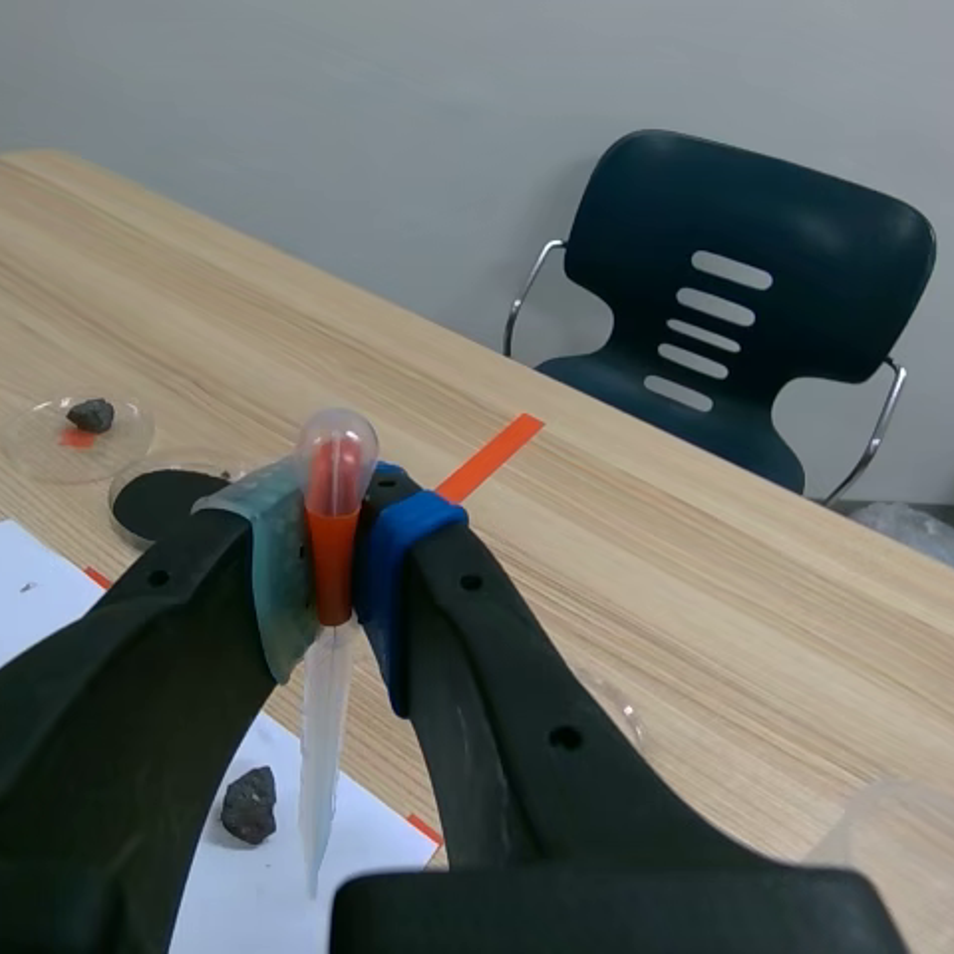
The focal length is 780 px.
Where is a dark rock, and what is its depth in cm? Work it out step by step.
Position in the image: (247, 815)
Edge pixels: (248, 772), (248, 843)
Size in the image = 843 - 772 = 71 px
Physical size ≈ 2.8 cm
Distance = focal length * physical size / size in the image = 780 * 2.8 / 71 = 30.8 cm
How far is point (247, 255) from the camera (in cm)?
73.5
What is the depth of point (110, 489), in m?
0.472
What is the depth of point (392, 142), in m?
1.145
